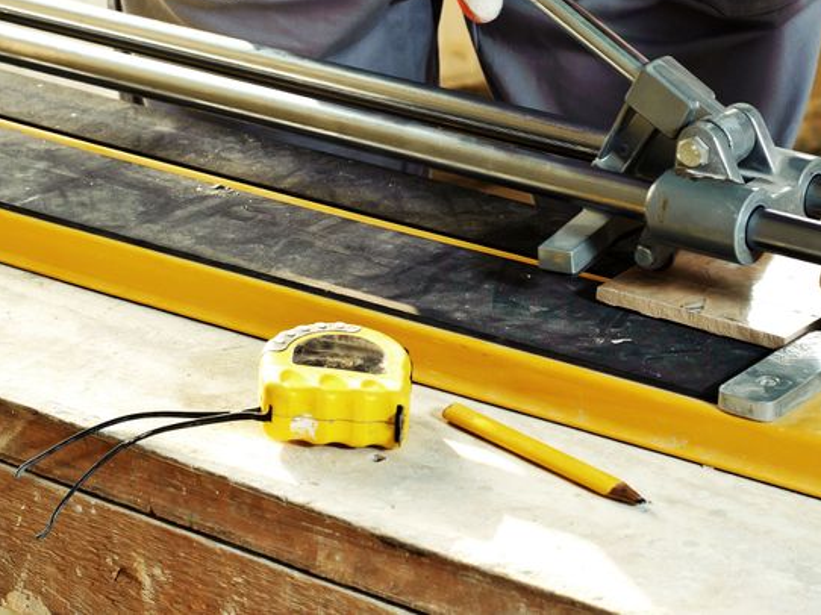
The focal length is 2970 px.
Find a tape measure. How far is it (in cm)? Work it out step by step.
Location: (291, 399)
Edges: (18, 471), (411, 370)
Apparent size = sqrt((411 - 18)^2 + (471 - 370)^2) = 406 px
True size ≈ 18.7 cm
Distance from the camera = focal length * true size / apparent size = 2970 * 18.7 / 406 = 136.8 cm
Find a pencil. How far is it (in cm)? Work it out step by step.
Location: (541, 453)
Edges: (446, 409), (643, 500)
Apparent size = sqrt((643 - 446)^2 + (500 - 409)^2) = 217 px
True size ≈ 10.0 cm
Distance from the camera = focal length * true size / apparent size = 2970 * 10.0 / 217 = 136.9 cm
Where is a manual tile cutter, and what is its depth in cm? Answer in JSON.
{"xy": [420, 237], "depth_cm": 155.8}
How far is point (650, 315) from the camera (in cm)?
145.2
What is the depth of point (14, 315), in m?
1.509
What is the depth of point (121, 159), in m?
1.652
